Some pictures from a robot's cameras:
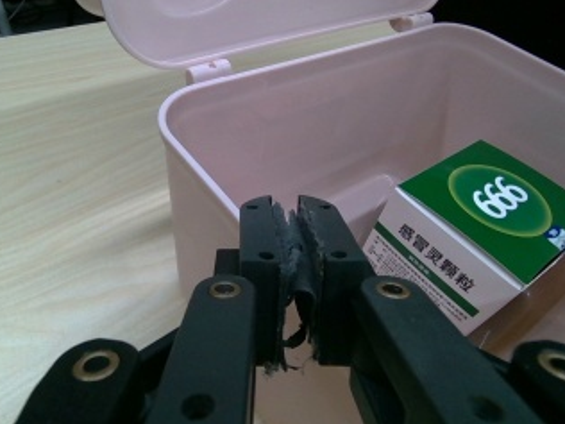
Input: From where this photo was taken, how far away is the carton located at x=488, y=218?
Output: 8.1in.
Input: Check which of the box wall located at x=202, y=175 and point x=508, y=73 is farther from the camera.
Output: Point x=508, y=73.
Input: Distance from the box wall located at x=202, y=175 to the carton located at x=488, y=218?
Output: 6.2in.
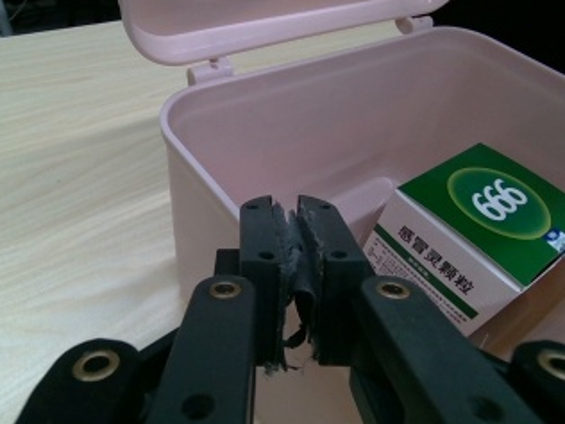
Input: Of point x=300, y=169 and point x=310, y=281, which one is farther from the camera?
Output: Point x=300, y=169.
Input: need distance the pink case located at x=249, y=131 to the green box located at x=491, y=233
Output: 5.2in.
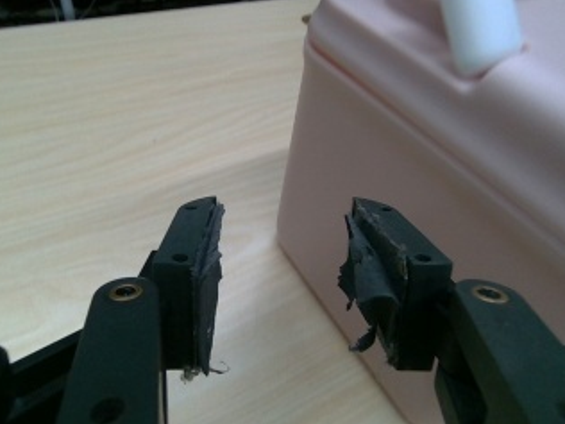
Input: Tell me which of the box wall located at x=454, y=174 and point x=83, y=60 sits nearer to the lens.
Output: The box wall located at x=454, y=174.
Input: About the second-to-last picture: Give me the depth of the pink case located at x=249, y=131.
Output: 7.9in.
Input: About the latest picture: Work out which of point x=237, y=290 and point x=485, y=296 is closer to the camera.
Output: Point x=485, y=296.
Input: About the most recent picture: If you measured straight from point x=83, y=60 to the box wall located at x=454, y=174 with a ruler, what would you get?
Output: 14.9in.
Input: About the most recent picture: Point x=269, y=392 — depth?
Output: 7.3in.
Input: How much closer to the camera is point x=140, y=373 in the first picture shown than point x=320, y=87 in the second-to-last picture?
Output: 6.1in.
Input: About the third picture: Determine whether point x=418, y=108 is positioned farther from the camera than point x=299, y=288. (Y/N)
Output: N.
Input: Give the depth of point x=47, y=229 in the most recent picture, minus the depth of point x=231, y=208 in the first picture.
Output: 4.7in.
